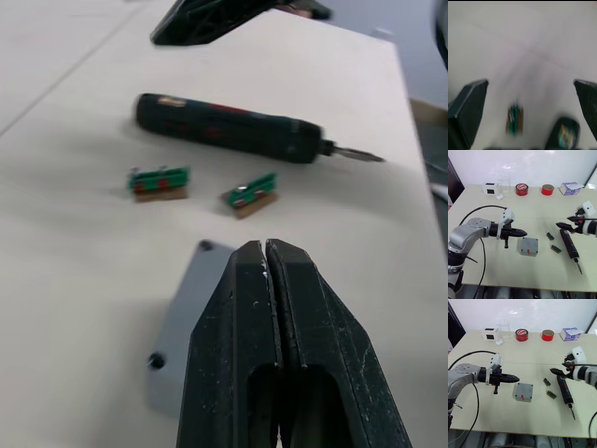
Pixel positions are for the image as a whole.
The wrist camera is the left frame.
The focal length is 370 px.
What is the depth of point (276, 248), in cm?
8.3
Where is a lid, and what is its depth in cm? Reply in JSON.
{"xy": [176, 321], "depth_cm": 16.4}
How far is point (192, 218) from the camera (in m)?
0.278
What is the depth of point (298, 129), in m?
0.325
